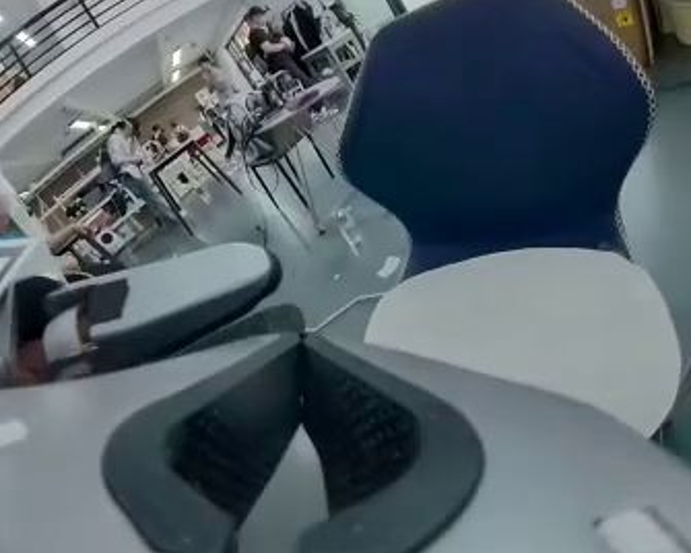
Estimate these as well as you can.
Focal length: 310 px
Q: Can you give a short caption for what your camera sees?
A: A tilted view past a gripper towards a chair, with people and tables in a busy indoor workspace behind.
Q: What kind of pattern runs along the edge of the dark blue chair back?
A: A black and white chequered-looking trim
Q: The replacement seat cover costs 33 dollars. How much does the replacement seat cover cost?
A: The replacement seat cover costs 33 dollars.
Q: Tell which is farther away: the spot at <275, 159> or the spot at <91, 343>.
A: spot at <275, 159>
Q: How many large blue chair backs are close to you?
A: There is one large blue chair back close by.
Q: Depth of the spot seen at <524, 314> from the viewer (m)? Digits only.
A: 0.41
